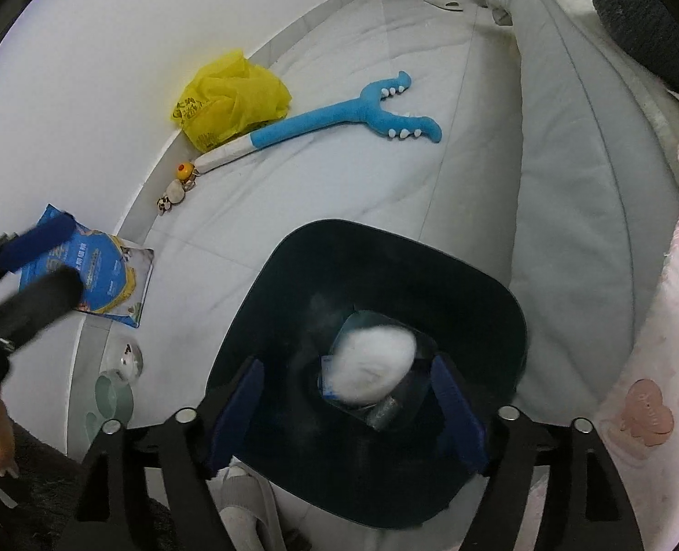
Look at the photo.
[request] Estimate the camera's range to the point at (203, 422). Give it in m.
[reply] Approximately 0.071 m.
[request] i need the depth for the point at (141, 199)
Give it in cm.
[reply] The depth is 62.2 cm.
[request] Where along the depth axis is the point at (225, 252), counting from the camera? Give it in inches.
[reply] About 23.3 in from the camera.
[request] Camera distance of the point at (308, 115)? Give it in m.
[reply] Close to 0.619 m.
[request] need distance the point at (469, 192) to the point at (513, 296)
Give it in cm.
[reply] It's about 41.2 cm.
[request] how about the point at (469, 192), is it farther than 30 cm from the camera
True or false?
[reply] true
